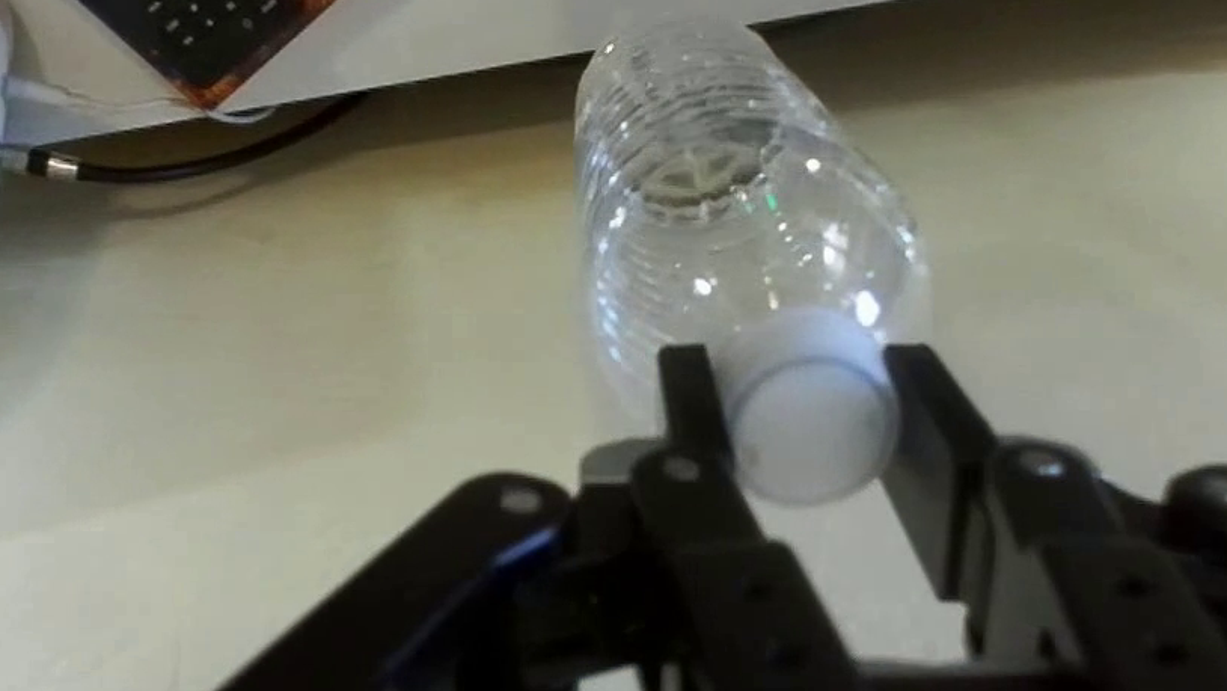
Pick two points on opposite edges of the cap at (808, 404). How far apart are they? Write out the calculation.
Real size ~ 2.8 cm
Opposite edges: (787, 311), (831, 499)
Size in pixels = sqrt((831 - 787)**2 + (499 - 311)**2) = 193 px
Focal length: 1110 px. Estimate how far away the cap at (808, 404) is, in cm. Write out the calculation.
Depth = focal length * real size / size in pixels = 1110 * 2.8 / 193 = 16.1 cm
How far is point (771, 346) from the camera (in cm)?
16.1
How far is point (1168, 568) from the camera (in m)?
0.100
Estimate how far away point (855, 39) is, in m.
0.639
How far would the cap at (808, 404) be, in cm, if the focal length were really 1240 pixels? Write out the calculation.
Depth = focal length * real size / size in pixels = 1240 * 2.8 / 193 = 18.0 cm
